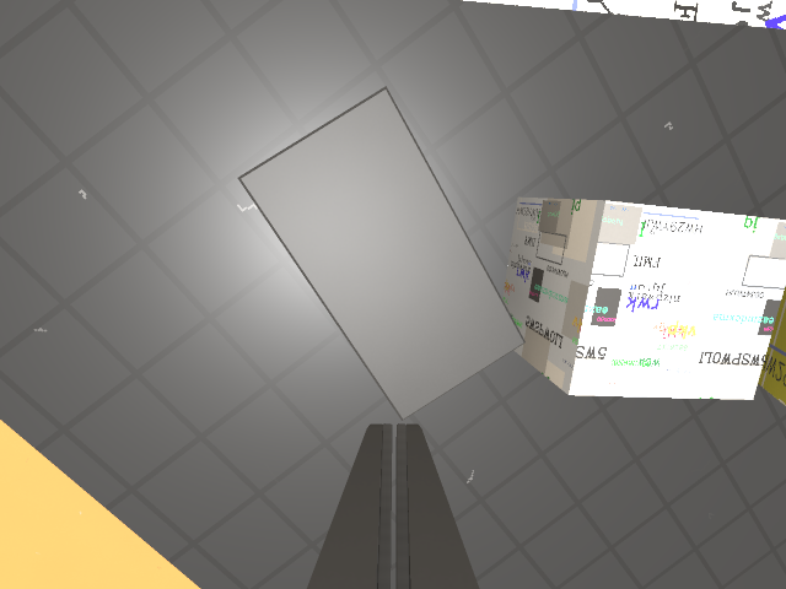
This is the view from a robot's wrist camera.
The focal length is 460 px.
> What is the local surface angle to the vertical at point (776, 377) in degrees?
28 deg.
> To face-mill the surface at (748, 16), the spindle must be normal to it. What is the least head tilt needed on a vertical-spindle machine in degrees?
0 deg.
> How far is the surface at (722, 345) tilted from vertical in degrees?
90 deg.
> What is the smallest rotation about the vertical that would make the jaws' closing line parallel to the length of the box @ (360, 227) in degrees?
59 deg.
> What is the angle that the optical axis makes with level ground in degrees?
74 deg.
